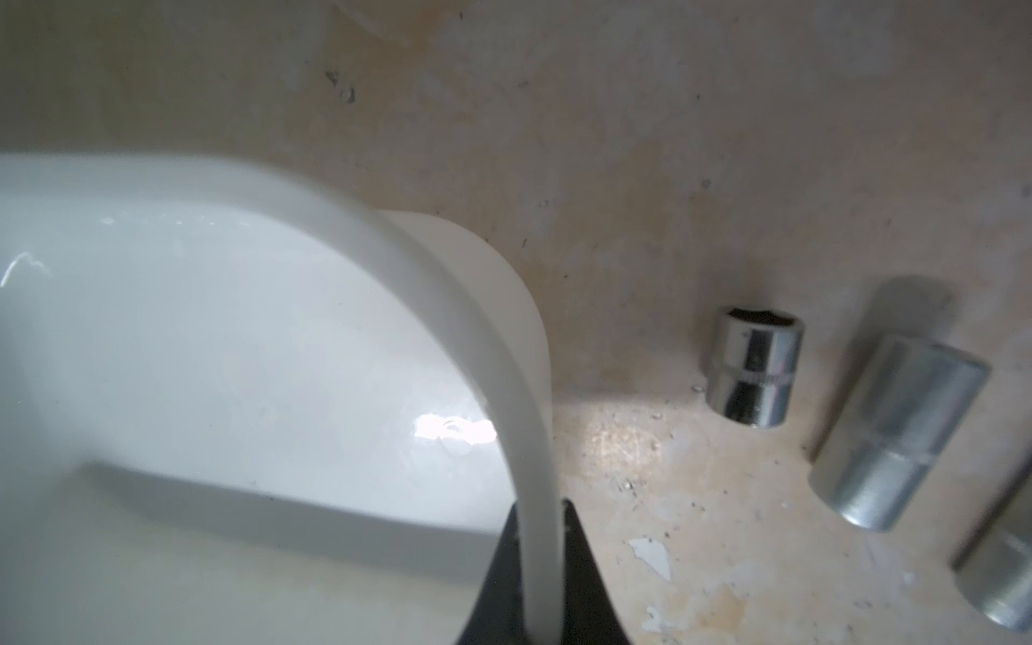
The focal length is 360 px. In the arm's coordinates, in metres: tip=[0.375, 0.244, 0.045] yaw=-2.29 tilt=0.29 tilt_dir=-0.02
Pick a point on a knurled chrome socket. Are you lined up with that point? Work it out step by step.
Knurled chrome socket: at (919, 384)
Going straight down, the gripper lands at: (548, 449)
Offset right in the picture ~ 0.089 m
Offset up in the picture ~ 0.038 m
Picture right, in the arm's axes = (cos(yaw), sin(yaw)) = (cos(-2.29), sin(-2.29)) = (-0.659, -0.752)
Picture up, in the arm's axes = (-sin(yaw), cos(yaw)) = (0.752, -0.659)
Move = offset right * picture right + offset up * picture up = 0.089 * (-0.659, -0.752) + 0.038 * (0.752, -0.659) = (-0.030, -0.092) m
Target = tip + move = (0.375, 0.244) + (-0.030, -0.092) = (0.345, 0.152) m
Distance to move = sqrt((-0.030)**2 + (-0.092)**2) = 0.097 m
Lined up (within 0.02 m)? 0.097 >= 0.02, so no
